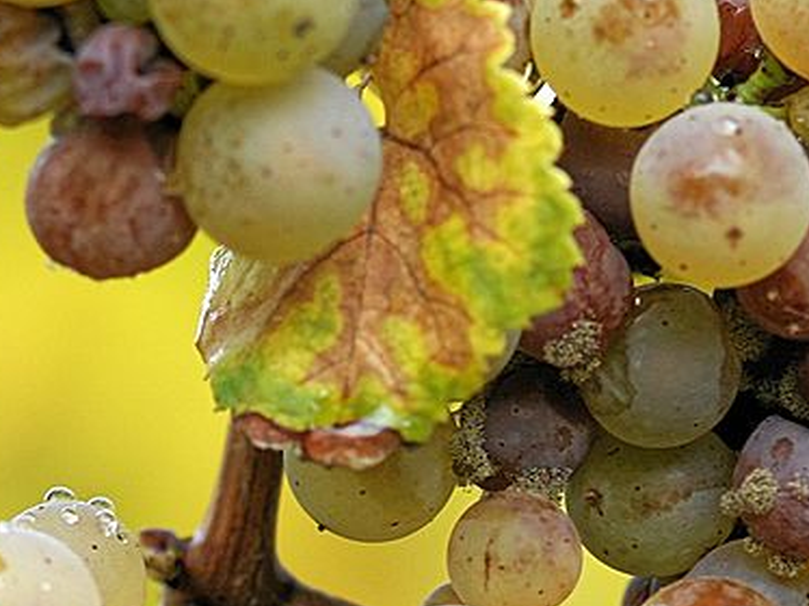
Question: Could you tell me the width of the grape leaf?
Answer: 0.02m

